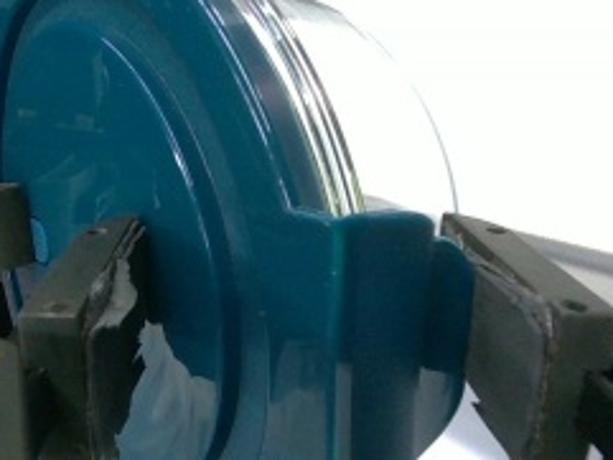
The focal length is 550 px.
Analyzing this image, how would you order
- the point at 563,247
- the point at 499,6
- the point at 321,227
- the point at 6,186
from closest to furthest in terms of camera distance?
the point at 321,227 < the point at 6,186 < the point at 563,247 < the point at 499,6

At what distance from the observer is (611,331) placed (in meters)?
0.07

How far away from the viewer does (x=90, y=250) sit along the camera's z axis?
8.3 cm

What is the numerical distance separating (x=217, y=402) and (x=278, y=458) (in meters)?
0.01

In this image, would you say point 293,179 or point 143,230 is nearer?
point 293,179

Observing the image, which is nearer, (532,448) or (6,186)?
(532,448)

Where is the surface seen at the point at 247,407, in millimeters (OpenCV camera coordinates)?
(-9, 28, 87)

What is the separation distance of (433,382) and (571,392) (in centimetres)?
2.5

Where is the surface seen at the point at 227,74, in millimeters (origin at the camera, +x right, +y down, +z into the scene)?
(-11, -21, 75)

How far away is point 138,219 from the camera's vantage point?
97 millimetres

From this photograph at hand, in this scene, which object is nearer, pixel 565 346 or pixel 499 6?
pixel 565 346

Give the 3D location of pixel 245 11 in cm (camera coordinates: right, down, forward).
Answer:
(-0.9, -3.2, 7.9)

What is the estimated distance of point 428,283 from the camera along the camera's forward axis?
79 mm

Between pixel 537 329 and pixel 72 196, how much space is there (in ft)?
0.34

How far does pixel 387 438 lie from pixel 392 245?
0.03 m

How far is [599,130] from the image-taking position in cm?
39.1

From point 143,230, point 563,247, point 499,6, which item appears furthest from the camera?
point 499,6

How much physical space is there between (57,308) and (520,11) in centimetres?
48.5

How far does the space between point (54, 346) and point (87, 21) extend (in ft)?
0.22

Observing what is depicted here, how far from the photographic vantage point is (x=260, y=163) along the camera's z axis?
0.242 feet

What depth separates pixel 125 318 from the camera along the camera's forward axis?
3.02 inches

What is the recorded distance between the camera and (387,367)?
76 millimetres

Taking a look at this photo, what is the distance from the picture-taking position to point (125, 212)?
103 millimetres
